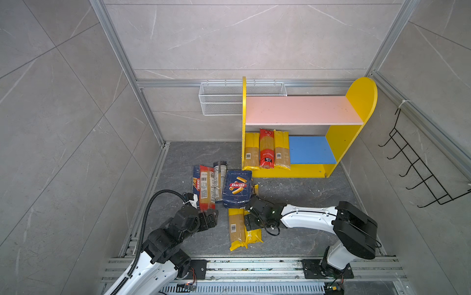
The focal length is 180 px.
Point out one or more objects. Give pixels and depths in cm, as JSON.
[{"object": "yellow spaghetti pack top", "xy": [252, 141], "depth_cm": 99.7}, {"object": "aluminium base rail", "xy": [196, 275], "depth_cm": 73.3}]
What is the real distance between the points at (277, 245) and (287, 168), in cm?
36.4
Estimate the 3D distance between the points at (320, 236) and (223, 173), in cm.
57.9
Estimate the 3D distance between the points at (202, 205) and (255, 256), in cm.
33.1
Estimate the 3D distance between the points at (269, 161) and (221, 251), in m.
0.467
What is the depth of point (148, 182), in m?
1.087
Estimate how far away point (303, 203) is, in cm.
94.4
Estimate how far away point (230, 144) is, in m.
1.218
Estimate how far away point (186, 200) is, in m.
0.650
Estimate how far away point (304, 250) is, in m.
0.803
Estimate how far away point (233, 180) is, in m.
0.943
